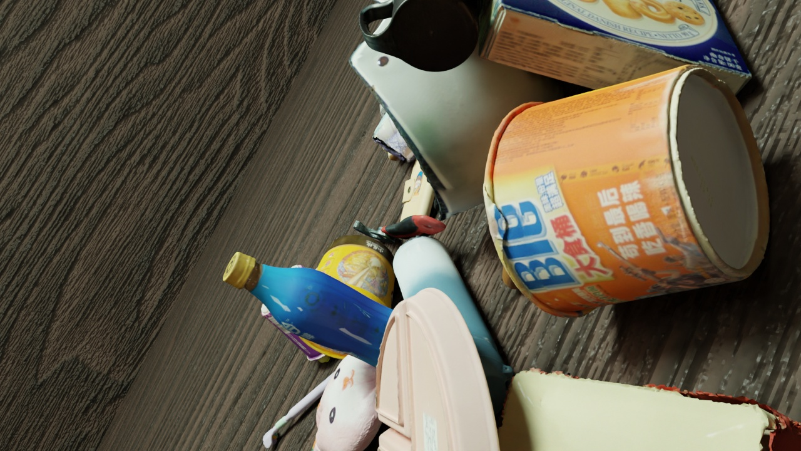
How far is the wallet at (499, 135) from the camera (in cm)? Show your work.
Opposite edges: (526, 102), (502, 280)
Physical span across the view ~ 14.7 cm
Span in the image = sqrt((526 - 502)**2 + (280 - 102)**2) = 180 px
Focal length ~ 570 px
Depth = focal length * physical span / span in the image = 570 * 14.7 / 180 = 46.5 cm
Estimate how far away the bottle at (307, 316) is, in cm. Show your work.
Opposite edges: (227, 265), (383, 337)
Physical span across the view ~ 16.5 cm
Span in the image = sqrt((383 - 227)**2 + (337 - 265)**2) = 172 px
Depth = focal length * physical span / span in the image = 570 * 16.5 / 172 = 54.7 cm
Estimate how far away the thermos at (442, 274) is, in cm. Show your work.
Opposite edges: (406, 241), (500, 412)
Physical span across the view ~ 18.1 cm
Span in the image = sqrt((500 - 406)**2 + (412 - 241)**2) = 195 px
Depth = focal length * physical span / span in the image = 570 * 18.1 / 195 = 52.9 cm
